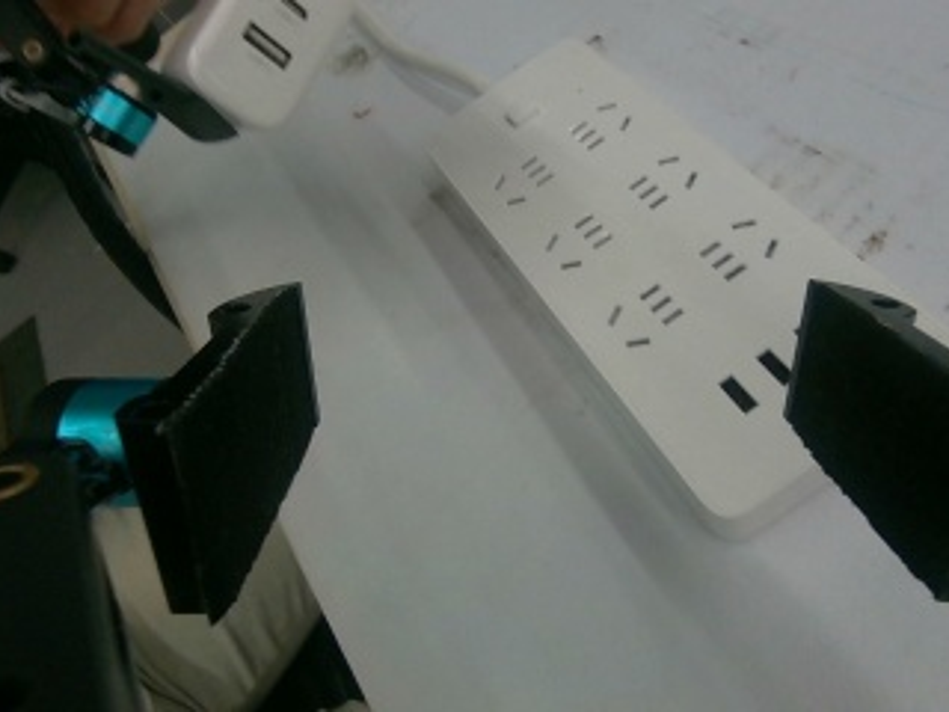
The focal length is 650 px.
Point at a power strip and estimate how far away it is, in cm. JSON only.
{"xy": [665, 256], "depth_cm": 22.3}
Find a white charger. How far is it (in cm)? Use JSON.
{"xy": [253, 43], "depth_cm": 16.3}
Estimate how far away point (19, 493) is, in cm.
6.4
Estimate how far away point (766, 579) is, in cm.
19.4
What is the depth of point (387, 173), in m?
0.340
